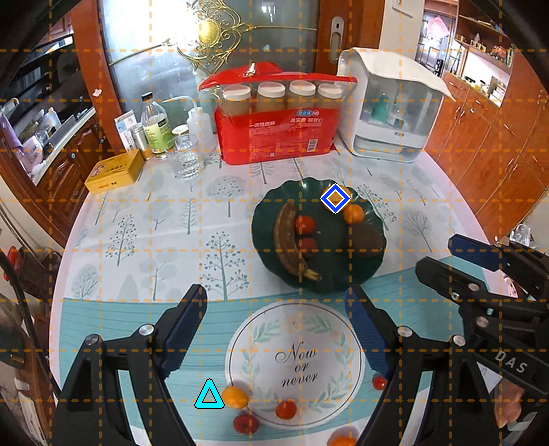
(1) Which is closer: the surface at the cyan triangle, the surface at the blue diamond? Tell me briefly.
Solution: Should be the surface at the cyan triangle.
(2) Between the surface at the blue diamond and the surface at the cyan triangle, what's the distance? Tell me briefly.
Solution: Estimated: 37.8 centimeters.
